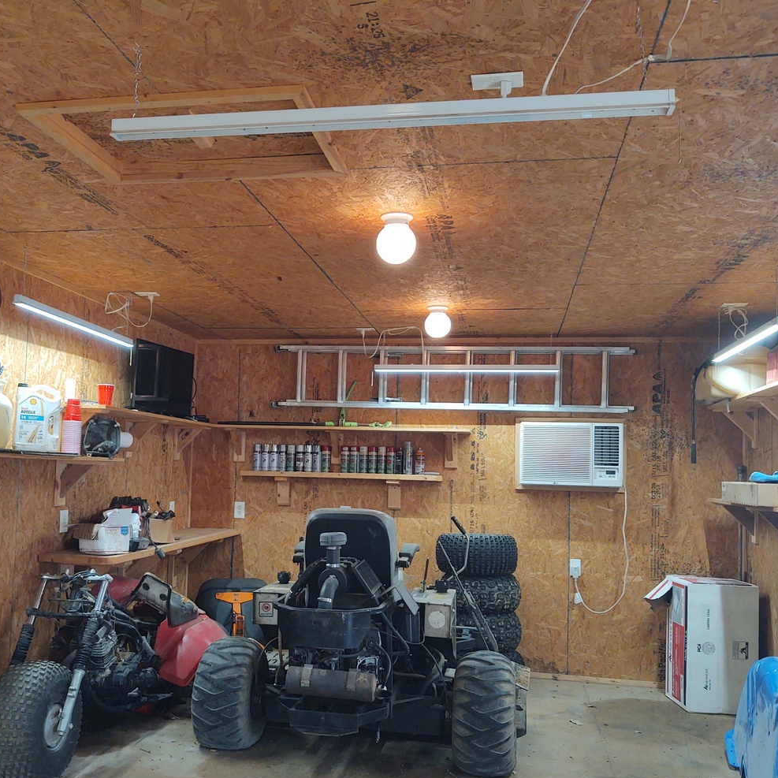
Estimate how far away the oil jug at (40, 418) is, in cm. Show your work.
Edge pixels: (37, 385), (37, 451)
Physical size ≈ 31.8 cm
Size in pixels = 451 - 385 = 66 px
Focal length ≈ 890 px
Distance from the camera = focal length * physical size / size in pixels = 890 * 31.8 / 66 = 428.8 cm
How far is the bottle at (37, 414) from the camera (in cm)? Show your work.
Edge pixels: (37, 385), (37, 451)
Physical size ≈ 31.9 cm
Size in pixels = 451 - 385 = 66 px
Distance from the camera = focal length * physical size / size in pixels = 890 * 31.9 / 66 = 430.2 cm
